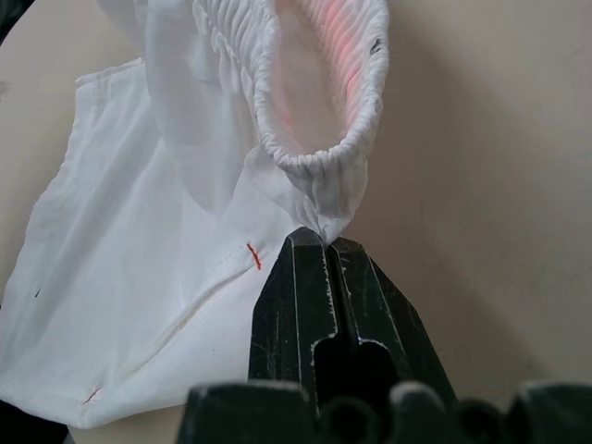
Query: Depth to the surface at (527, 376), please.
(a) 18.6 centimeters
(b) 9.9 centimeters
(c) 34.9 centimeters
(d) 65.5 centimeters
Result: b
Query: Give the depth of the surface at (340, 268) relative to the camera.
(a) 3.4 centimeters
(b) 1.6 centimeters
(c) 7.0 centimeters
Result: c
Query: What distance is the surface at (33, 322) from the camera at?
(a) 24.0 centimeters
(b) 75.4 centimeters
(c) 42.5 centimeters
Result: a
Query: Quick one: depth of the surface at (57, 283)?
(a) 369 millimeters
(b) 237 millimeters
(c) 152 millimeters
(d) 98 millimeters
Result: b
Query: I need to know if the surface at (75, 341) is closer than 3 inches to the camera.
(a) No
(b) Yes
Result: a
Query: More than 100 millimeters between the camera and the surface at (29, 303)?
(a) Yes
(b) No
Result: a
